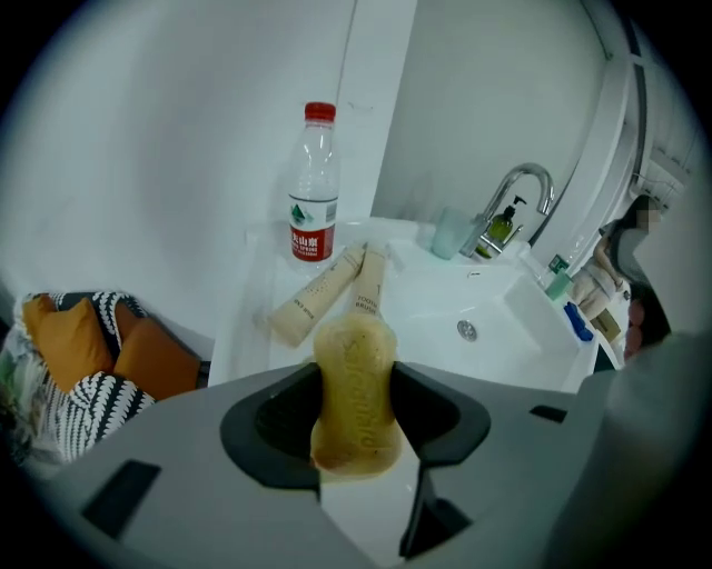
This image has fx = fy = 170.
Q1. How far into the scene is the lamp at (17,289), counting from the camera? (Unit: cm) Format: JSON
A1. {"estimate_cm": null}

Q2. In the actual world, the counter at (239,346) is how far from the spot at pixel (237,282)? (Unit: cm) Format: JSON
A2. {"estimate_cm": 10.2}

